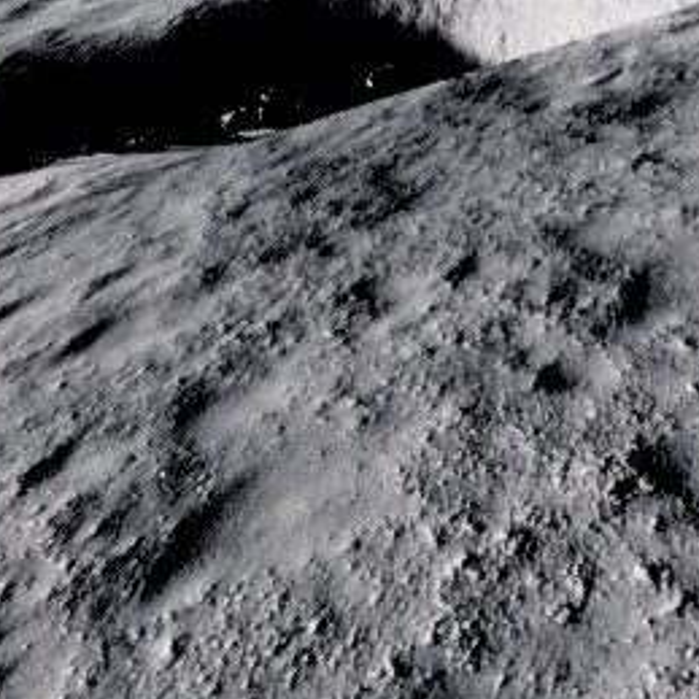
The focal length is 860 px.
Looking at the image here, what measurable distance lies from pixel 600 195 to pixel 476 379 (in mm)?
3737

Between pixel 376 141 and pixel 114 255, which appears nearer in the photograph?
pixel 114 255

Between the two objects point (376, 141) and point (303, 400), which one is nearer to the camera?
point (303, 400)

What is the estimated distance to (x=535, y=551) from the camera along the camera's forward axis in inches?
203

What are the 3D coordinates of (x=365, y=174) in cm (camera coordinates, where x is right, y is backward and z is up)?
(26, -1237, 259)

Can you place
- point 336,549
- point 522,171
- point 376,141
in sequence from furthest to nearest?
1. point 376,141
2. point 522,171
3. point 336,549

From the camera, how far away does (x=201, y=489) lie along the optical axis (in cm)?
664

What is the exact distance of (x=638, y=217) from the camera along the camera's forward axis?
8.71m

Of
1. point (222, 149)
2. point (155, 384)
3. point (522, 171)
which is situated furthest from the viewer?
point (222, 149)

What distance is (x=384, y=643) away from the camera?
492cm

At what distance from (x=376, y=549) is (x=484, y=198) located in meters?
5.83

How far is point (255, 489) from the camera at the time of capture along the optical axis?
6.45 metres

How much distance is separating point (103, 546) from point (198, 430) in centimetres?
128

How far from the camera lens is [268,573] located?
222 inches

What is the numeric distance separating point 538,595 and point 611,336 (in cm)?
270

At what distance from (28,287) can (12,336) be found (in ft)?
5.08

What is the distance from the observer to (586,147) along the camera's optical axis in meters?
11.0

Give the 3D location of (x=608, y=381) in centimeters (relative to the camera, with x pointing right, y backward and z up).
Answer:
(195, -638, -22)

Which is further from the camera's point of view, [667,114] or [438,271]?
[667,114]

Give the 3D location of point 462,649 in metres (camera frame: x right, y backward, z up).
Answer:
(0.62, -4.74, -1.51)

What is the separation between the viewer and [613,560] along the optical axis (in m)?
4.94

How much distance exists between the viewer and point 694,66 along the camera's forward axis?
13.2 meters

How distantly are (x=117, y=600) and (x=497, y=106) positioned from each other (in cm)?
1056
